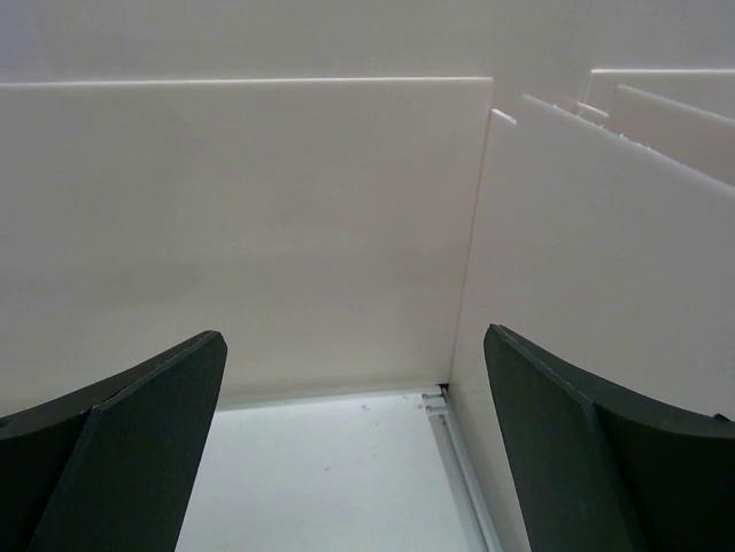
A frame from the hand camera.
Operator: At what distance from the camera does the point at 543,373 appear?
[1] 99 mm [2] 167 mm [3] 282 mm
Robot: [1] 99 mm
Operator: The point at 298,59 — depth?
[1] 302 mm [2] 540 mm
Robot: [2] 540 mm
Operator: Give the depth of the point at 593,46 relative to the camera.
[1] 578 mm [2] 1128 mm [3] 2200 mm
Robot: [1] 578 mm
